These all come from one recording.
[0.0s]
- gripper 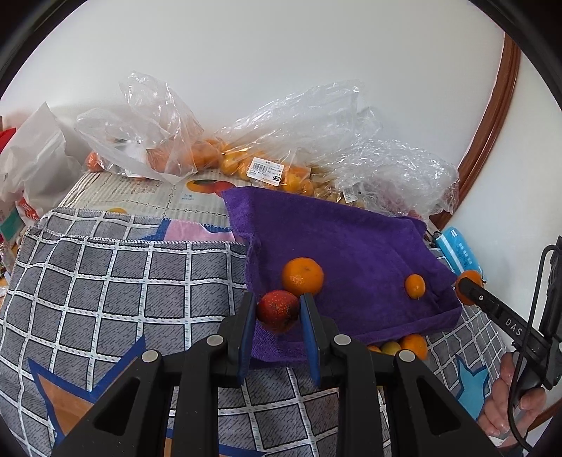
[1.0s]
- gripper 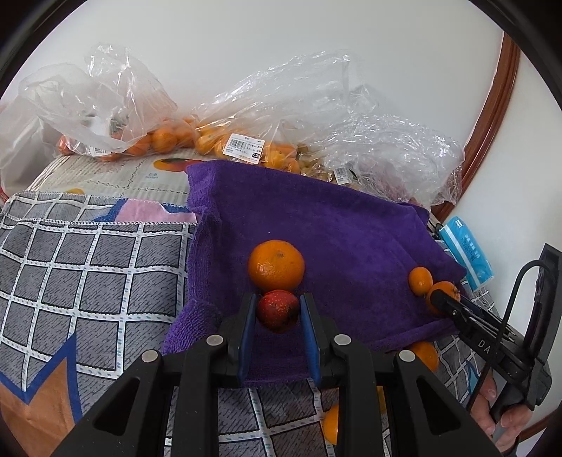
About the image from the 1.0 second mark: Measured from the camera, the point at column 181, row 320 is 9.0 cm away.
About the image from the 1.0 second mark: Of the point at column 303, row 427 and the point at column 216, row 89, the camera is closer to the point at column 303, row 427.
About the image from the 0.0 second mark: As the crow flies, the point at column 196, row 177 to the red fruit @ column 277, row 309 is 27.6 cm.
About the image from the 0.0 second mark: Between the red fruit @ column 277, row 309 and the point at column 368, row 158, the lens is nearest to the red fruit @ column 277, row 309.
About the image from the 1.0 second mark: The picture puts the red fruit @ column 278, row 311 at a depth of 11.1 cm.
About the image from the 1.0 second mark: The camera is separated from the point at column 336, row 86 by 26.3 cm.
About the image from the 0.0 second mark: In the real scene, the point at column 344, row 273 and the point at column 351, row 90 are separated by 27.9 cm, point to point.
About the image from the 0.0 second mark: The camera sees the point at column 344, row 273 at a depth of 26.0 cm.
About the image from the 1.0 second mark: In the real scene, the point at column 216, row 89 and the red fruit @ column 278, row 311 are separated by 36.5 cm, point to point.
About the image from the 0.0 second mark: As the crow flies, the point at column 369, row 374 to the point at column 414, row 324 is 18.5 cm.
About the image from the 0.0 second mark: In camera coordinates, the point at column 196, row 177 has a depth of 31.2 cm.
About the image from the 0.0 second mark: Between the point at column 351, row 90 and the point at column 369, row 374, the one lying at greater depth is the point at column 351, row 90.
